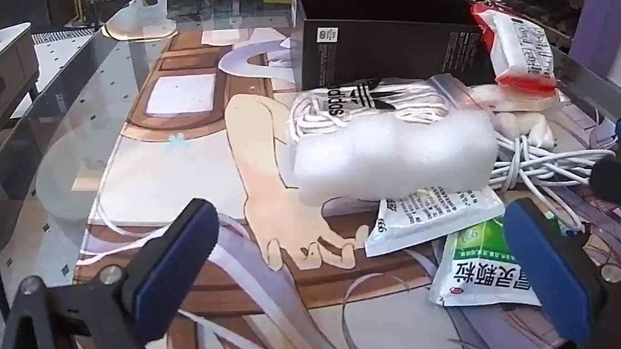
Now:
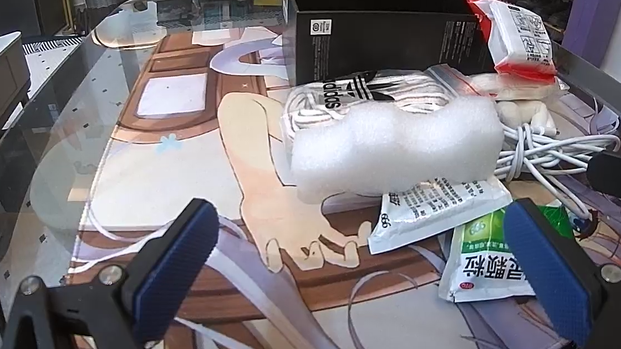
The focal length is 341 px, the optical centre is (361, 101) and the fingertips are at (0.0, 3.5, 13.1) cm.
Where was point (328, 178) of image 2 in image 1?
[329, 183]
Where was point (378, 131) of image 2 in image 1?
[378, 141]
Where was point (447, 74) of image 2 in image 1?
[449, 84]
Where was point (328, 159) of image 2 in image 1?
[329, 166]
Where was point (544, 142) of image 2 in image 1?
[540, 155]
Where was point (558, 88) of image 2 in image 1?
[558, 100]
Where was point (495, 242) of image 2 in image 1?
[486, 250]
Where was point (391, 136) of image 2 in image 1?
[390, 146]
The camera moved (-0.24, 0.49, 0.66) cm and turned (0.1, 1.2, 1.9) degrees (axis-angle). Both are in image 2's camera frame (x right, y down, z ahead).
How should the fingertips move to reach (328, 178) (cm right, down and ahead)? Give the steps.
Same point in image 1: (329, 183)
Lens distortion: small
Corrected for the turn = (329, 183) rotated by (-0.1, -1.2, -1.9) degrees = (325, 185)
Shift in y = 185 - 178 = 7 px, too small to triangulate
Depth by eye ~ 14.1 cm
Right of the camera = (x - centre x) * depth / focal length = (328 - 361) * 14.1 / 341 = -1.4 cm
Down from the camera = (y - centre y) * depth / focal length = (178 - 101) * 14.1 / 341 = 3.2 cm
From the fingertips = (right, down, depth) - fingertips = (-1.4, 3.2, 14.1) - (0.0, 3.5, 13.1) = (-1.4, -0.3, 1.0) cm
Between the fingers? maybe
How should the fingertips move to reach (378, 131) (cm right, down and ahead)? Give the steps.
Same point in image 1: (378, 141)
Lens distortion: small
Corrected for the turn = (378, 141) rotated by (-0.1, -1.2, -1.9) degrees = (372, 141)
Shift in y = 141 - 131 = 10 px
Pixels from centre = 141 - 101 = 40 px
Depth = (focal length * move down - pixels from centre * move ahead) / shift = (341 * 0.49 - 40 * 0.66) / 10 = (167.09 - 26.4) / 10 = 140.69 / 10 = 14.1 cm
Right of the camera = (x - centre x) * depth / focal length = (378 - 361) * 14.1 / 341 = 0.7 cm
Down from the camera = (y - centre y) * depth / focal length = (131 - 101) * 14.1 / 341 = 1.2 cm
From the fingertips = (right, down, depth) - fingertips = (0.7, 1.2, 14.1) - (0.0, 3.5, 13.1) = (0.7, -2.3, 1.0) cm
Between the fingers? no
